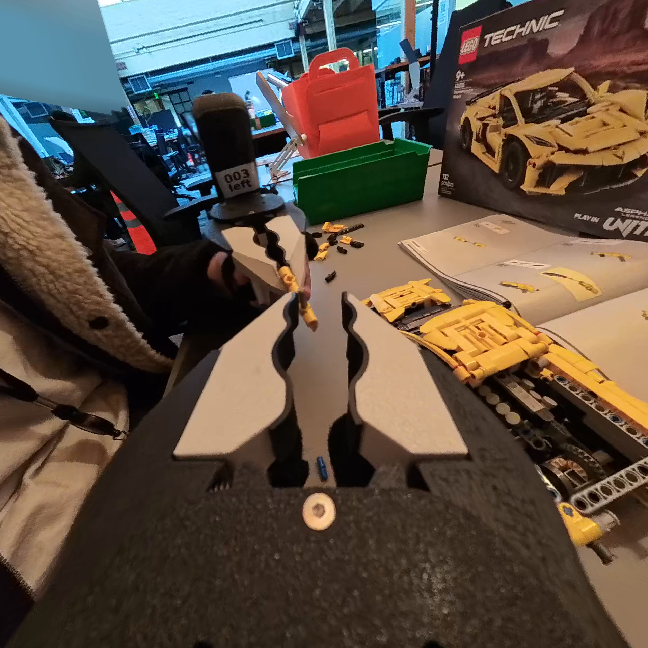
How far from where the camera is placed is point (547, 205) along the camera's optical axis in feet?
1.36

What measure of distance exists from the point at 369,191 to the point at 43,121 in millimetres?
6513

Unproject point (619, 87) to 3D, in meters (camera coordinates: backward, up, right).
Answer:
(-0.308, 0.268, 0.335)

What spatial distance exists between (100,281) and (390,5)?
24.071 feet

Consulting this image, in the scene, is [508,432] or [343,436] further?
[343,436]

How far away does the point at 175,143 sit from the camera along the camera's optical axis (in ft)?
15.76

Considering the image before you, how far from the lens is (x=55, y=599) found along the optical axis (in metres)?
0.04

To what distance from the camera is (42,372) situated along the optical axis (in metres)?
0.24

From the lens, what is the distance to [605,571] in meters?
0.14

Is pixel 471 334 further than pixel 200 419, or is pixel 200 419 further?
pixel 471 334

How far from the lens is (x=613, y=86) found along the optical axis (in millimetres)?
313

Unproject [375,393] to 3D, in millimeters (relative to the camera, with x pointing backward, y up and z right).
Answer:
(-78, -20, 15)

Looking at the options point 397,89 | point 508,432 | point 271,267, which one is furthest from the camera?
point 397,89

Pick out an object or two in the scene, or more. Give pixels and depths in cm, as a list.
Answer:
- car model (484, 336): 19.7 cm

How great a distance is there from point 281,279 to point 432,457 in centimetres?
15.2

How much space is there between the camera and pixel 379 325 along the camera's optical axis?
107 millimetres

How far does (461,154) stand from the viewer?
52.1 centimetres

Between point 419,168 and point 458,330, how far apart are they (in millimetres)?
495
